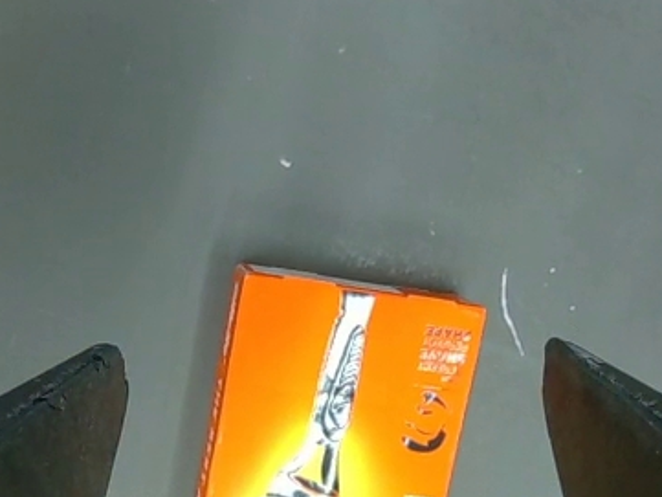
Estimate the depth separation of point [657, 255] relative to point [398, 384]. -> About 5.3 cm
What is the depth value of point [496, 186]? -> About 30.8 cm
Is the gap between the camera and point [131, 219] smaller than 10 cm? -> No
